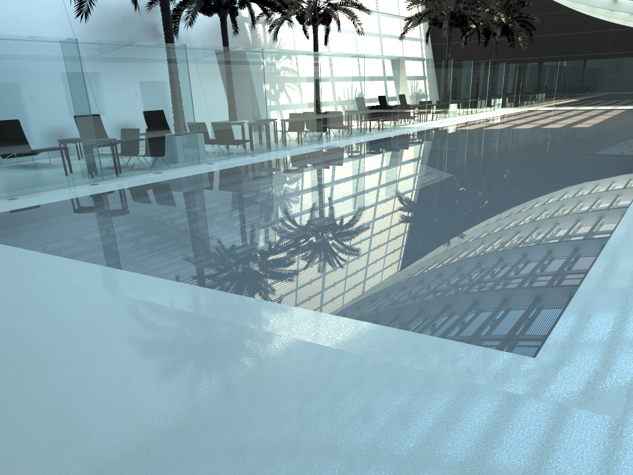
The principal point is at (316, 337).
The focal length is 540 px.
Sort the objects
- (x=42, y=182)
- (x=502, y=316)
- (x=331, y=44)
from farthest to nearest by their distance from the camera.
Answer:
1. (x=331, y=44)
2. (x=42, y=182)
3. (x=502, y=316)

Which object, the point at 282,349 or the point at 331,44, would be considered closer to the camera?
the point at 282,349

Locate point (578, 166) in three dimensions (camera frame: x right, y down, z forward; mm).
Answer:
(5406, -3533, 11129)

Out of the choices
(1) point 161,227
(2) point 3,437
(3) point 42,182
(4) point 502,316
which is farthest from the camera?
(3) point 42,182

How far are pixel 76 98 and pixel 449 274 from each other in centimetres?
901

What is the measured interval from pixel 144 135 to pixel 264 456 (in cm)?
1127

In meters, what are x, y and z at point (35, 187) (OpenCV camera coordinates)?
(-5.32, -2.85, 10.20)

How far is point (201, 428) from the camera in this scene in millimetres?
2822

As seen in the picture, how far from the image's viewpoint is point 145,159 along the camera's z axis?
12.1m

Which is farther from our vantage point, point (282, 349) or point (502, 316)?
point (502, 316)

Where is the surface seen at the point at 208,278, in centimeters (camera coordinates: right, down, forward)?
(-106, -59, 528)

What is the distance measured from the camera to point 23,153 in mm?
9900

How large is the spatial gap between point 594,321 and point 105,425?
3.41m

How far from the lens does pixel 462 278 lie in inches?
196

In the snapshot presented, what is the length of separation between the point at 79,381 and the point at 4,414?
17.8 inches

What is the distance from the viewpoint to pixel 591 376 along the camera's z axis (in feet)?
10.6

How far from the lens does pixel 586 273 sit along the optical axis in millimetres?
5005

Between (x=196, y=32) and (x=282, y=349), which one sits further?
(x=196, y=32)

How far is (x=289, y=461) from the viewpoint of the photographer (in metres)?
2.55

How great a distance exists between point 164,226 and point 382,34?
31.0 meters

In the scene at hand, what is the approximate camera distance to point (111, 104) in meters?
11.2

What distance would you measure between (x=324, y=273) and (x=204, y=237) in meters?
2.18

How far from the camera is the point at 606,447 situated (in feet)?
8.39
